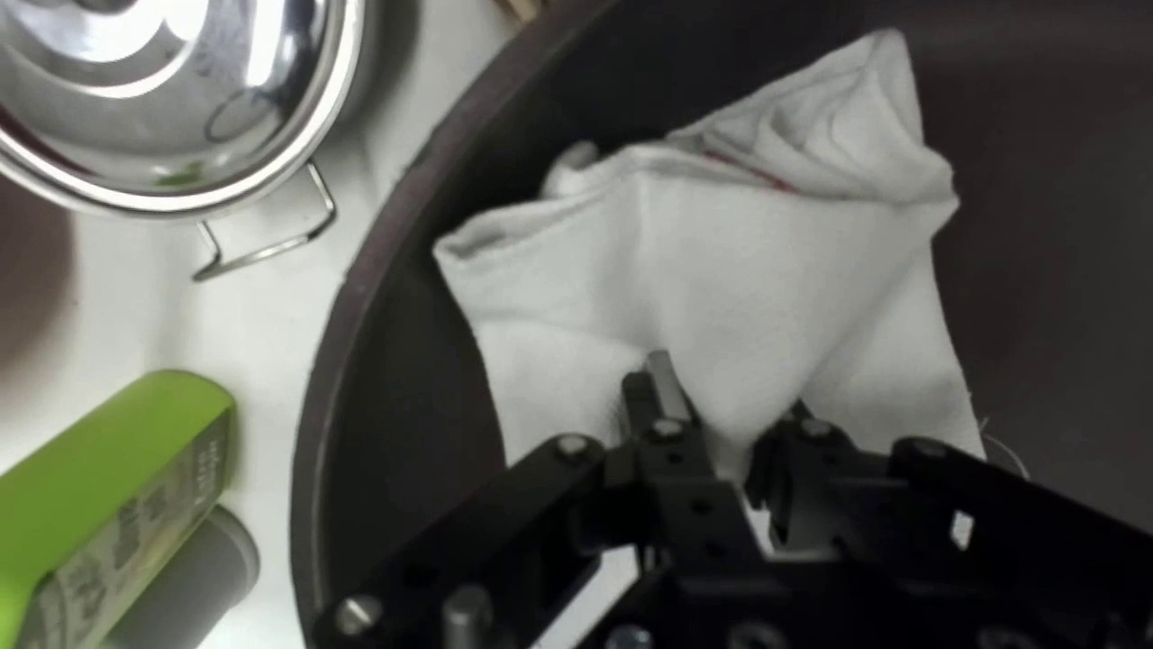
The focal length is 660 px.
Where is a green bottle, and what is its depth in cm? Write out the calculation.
Position in the image: (110, 494)
Endpoints: (34, 453), (164, 563)
Size in pixels = sqrt((164 - 34)**2 + (563 - 453)**2) = 170 px
Actual size ~ 4.0 cm
Depth = focal length * actual size / size in pixels = 660 * 4.0 / 170 = 15.5 cm
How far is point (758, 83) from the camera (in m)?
0.155
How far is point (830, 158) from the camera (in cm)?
14.9
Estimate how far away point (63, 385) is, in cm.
20.1
